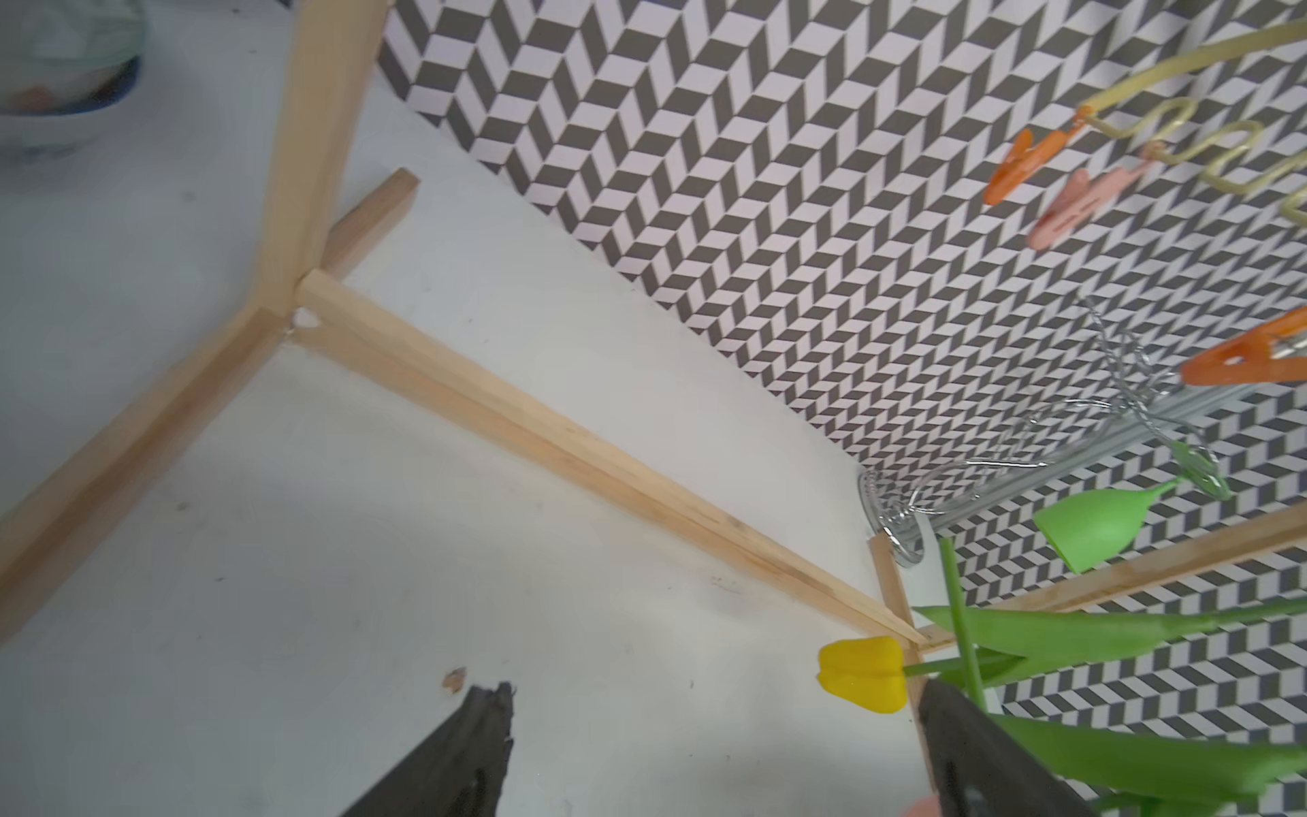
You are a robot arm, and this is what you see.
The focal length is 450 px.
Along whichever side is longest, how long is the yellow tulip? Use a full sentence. The estimate for the length of the yellow tulip is 4.3 cm.
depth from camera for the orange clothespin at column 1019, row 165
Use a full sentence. The picture puts the orange clothespin at column 1019, row 165 at a depth of 43.1 cm.
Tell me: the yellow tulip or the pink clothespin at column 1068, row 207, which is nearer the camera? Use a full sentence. Of the yellow tulip and the pink clothespin at column 1068, row 207, the lower depth value goes to the yellow tulip.
